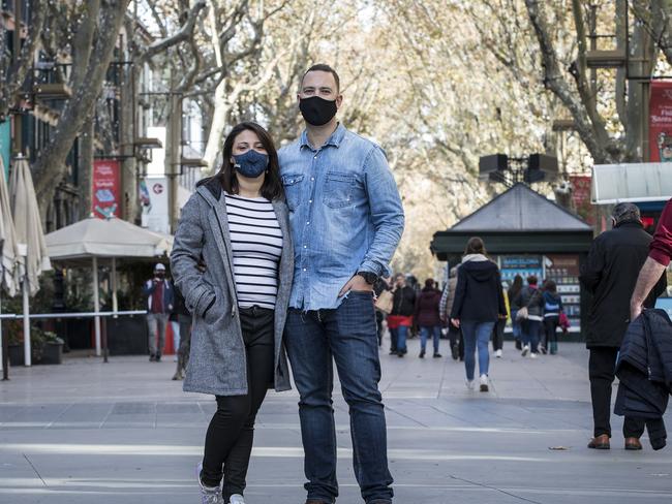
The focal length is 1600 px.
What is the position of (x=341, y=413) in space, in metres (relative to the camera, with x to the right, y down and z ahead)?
(0.05, 1.38, 13.60)

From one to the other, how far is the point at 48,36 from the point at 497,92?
19.9m

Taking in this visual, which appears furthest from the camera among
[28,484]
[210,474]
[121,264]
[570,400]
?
[121,264]

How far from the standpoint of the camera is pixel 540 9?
26.8m

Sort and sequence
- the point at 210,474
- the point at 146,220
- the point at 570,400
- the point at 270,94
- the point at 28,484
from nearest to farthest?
the point at 210,474 < the point at 28,484 < the point at 570,400 < the point at 146,220 < the point at 270,94

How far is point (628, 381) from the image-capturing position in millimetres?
8062

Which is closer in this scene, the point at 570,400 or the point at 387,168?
the point at 387,168

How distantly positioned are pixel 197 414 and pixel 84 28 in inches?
535

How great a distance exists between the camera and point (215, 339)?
22.2 ft

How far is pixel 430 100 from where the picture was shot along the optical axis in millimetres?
55781

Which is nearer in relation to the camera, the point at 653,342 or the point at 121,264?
the point at 653,342

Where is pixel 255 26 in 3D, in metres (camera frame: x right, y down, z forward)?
(-1.81, -5.11, 36.12)

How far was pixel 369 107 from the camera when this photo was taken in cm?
5578

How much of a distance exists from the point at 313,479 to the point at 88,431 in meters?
5.16

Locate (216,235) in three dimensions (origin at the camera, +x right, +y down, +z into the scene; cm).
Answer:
(-51, -7, 683)

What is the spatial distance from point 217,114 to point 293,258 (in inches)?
1224

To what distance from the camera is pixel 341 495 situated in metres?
7.77

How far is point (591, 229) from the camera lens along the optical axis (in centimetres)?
3600

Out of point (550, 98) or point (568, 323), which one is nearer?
point (568, 323)

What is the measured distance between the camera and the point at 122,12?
2492 centimetres

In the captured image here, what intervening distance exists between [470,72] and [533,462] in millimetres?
40390

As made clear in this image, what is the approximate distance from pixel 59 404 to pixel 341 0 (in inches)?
1250

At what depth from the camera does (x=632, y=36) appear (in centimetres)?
2894
